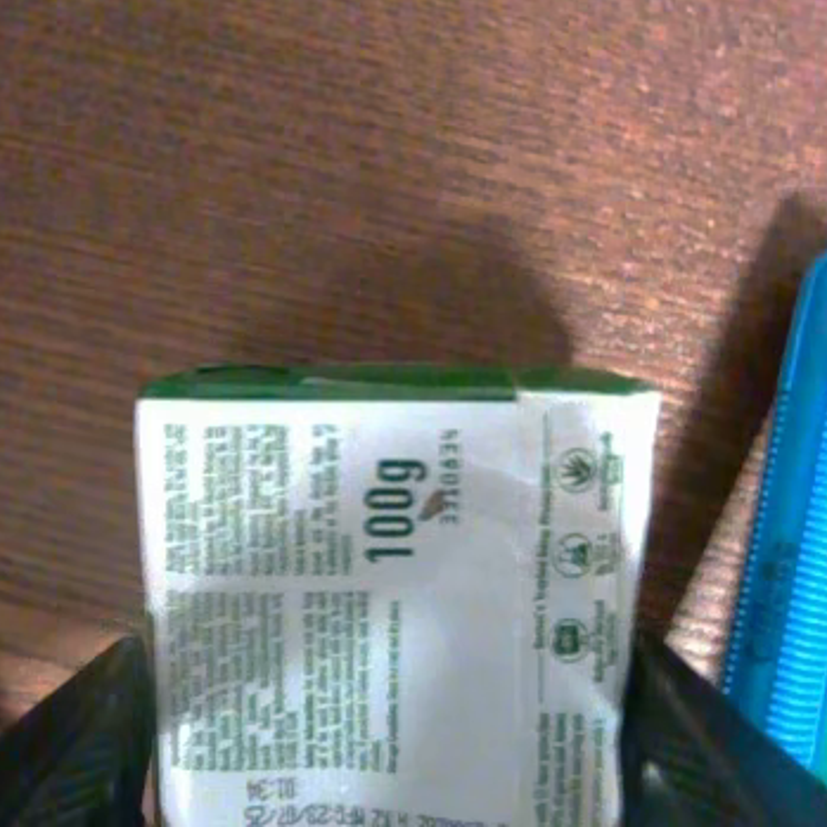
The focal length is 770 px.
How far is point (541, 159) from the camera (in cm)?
10.5
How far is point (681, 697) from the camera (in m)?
0.07
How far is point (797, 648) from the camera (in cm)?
9.6
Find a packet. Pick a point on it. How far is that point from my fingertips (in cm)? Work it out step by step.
Where the fingertips would meet: at (351, 681), depth ~ 9.5 cm
Packet: at (394, 508), depth ~ 7.8 cm
Ahead = object depth - fingertip depth = 7.8 - 9.5 = -1.7 cm
Right of the fingertips ~ 0.4 cm
Down from the fingertips ~ -2.4 cm
Total distance = sqrt(ahead**2 + right**2 + down**2) = sqrt((-1.7)**2 + 0.4**2 + (-2.4)**2) = 3.0 cm
